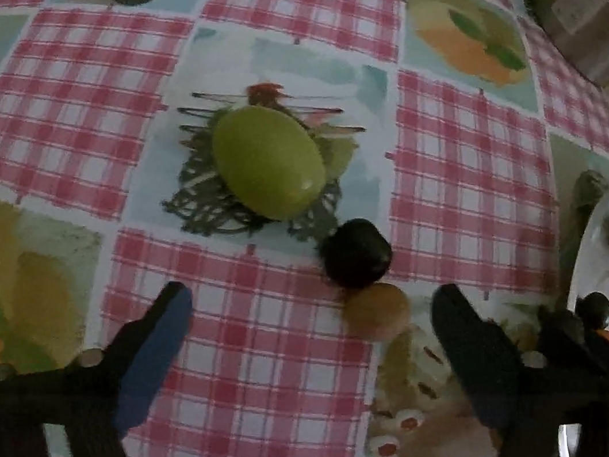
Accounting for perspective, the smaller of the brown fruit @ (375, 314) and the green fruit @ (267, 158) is the brown fruit.
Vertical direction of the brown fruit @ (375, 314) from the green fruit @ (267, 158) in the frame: down
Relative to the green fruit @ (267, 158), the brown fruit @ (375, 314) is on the right in the image.
